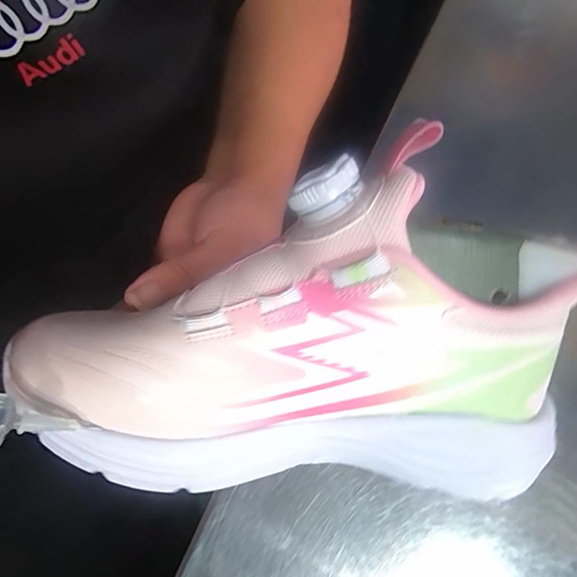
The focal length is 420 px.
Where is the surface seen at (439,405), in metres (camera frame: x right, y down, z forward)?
(0.059, 0.046, 0.161)

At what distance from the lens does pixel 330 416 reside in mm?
166

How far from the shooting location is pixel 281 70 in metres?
0.279

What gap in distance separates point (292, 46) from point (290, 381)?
0.746 ft

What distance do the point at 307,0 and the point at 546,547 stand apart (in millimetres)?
356

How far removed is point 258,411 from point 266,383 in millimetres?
13

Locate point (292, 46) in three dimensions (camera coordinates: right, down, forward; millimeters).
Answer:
(3, -155, 281)

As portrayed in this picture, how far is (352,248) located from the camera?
0.150 metres

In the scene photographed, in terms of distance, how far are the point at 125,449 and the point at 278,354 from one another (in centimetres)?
6.8

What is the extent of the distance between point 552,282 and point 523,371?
3.6cm

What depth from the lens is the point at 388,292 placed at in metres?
0.149

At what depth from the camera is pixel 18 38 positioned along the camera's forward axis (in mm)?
195

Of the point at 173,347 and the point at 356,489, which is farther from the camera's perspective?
the point at 356,489

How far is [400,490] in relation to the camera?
22.7 cm

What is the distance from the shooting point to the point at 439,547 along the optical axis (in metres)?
0.218

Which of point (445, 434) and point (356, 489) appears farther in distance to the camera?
point (356, 489)

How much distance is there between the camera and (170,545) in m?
0.360

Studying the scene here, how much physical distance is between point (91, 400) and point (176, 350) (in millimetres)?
36

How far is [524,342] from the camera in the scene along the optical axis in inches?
6.22

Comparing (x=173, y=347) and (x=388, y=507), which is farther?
(x=388, y=507)

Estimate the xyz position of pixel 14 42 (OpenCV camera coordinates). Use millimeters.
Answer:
(-118, -105, 195)
